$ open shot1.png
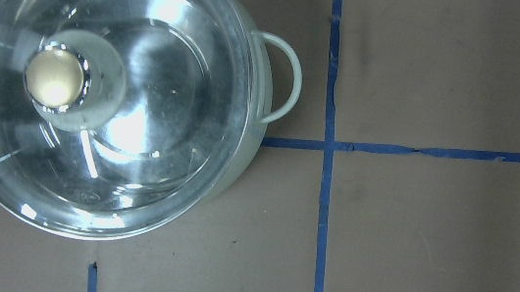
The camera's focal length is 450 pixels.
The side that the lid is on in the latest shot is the left.
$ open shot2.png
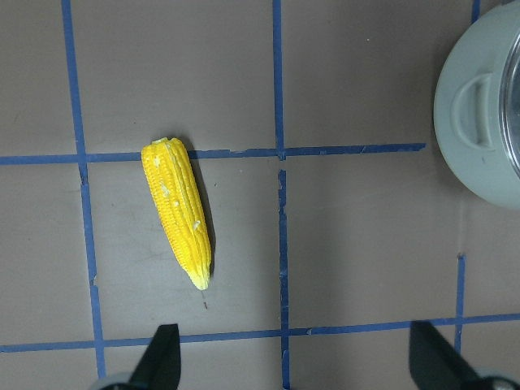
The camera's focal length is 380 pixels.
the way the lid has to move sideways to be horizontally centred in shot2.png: left.
